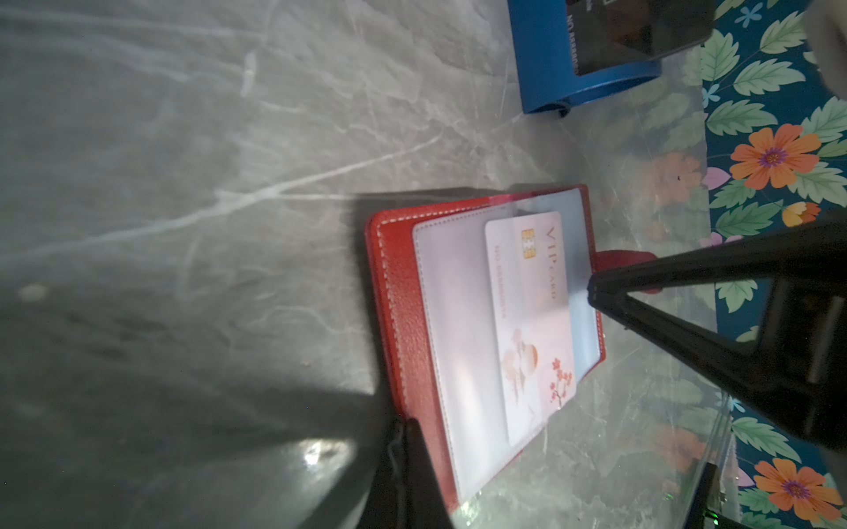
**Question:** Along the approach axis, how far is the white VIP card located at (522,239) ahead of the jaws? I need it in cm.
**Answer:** 5.4 centimetres

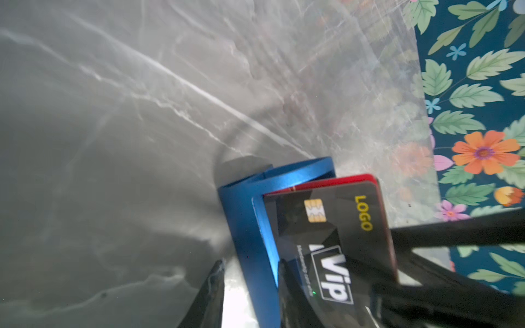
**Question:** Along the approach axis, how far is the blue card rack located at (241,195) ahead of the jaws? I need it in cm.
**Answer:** 1.2 centimetres

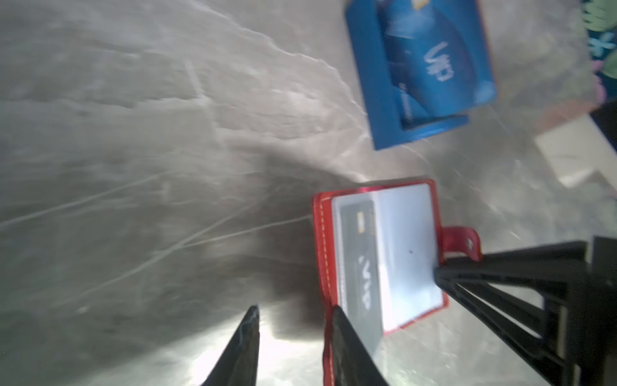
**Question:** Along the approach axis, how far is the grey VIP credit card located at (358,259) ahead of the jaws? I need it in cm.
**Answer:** 3.7 centimetres

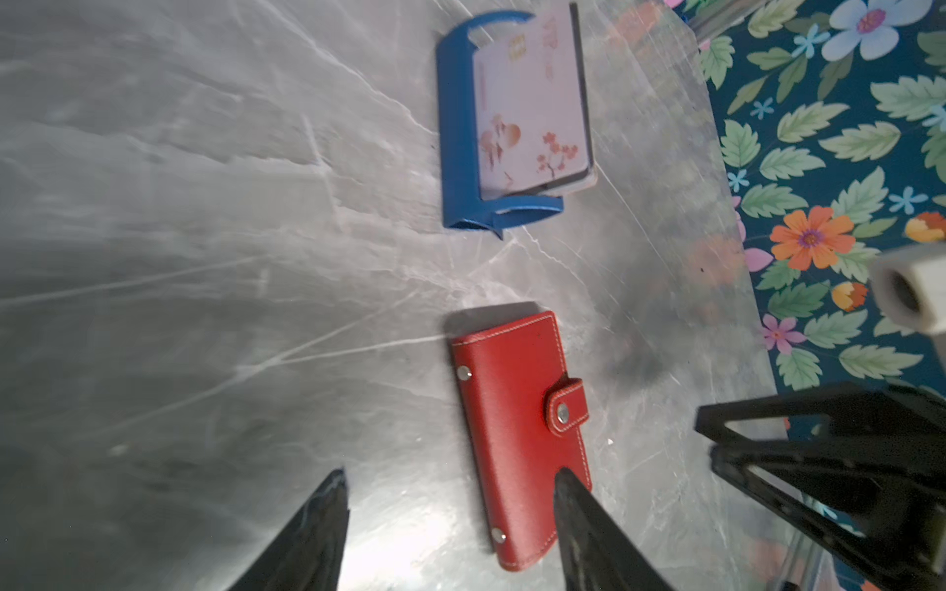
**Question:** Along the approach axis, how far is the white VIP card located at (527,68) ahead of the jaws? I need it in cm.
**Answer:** 13.7 centimetres

